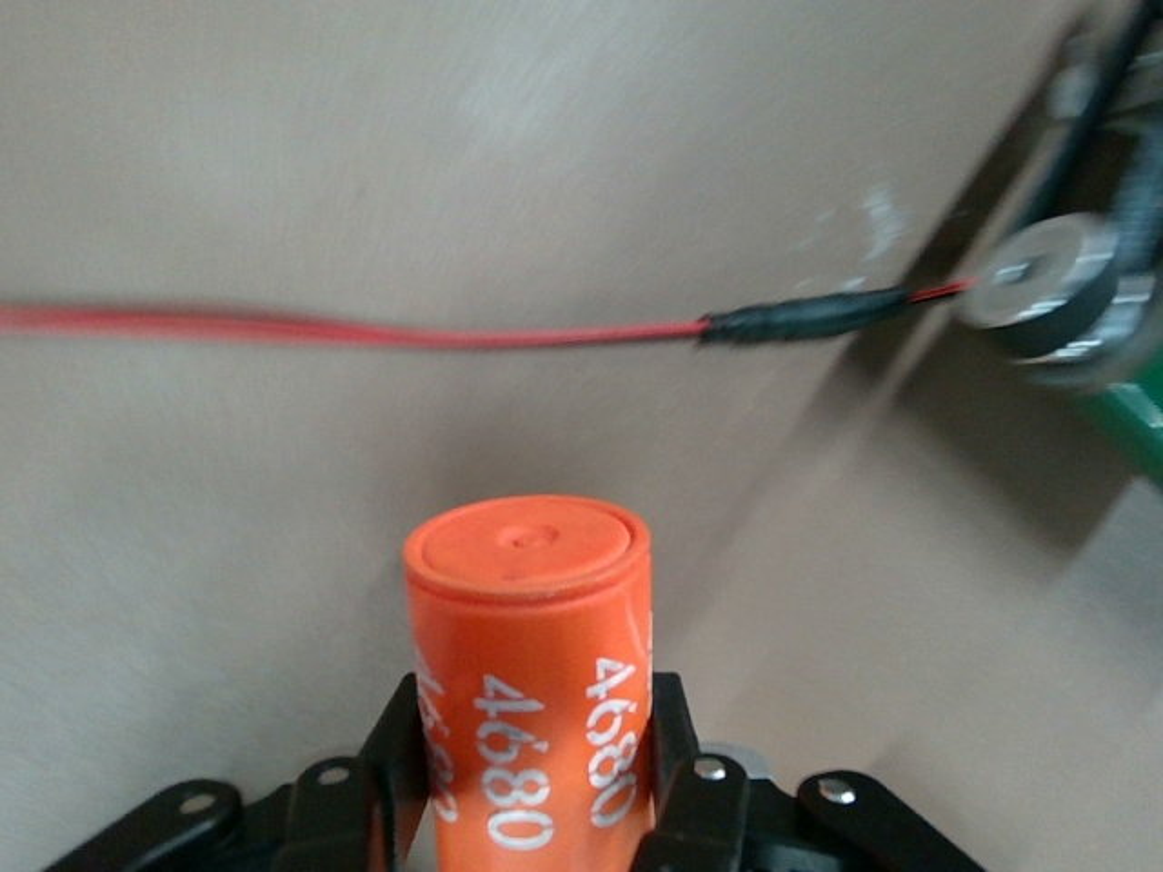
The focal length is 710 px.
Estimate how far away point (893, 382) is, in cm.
20.6
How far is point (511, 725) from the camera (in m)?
0.12
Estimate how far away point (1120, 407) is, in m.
0.15
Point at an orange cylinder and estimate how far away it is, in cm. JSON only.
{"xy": [527, 585], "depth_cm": 11.8}
